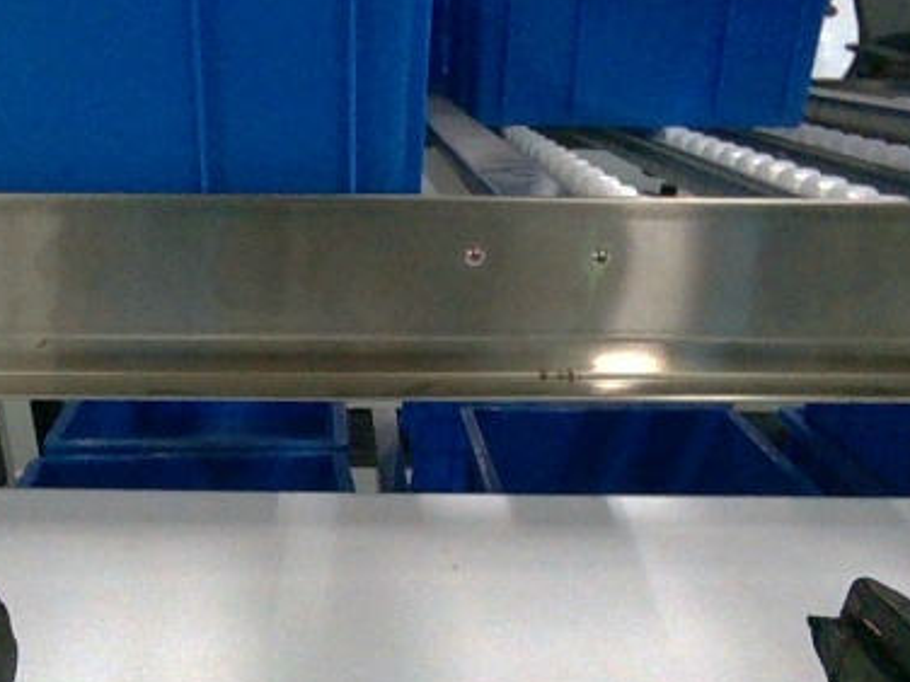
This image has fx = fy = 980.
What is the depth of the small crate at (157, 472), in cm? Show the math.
Real size ≈ 35.0 cm
Opposite edges: (25, 472), (349, 472)
Size in pixels = 349 - 25 = 324 px
Distance from the camera = focal length · real size / size in pixels = 980 · 35.0 / 324 = 105.9 cm
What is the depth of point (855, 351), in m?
0.481
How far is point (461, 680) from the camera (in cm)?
43.4
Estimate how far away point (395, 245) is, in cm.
44.2
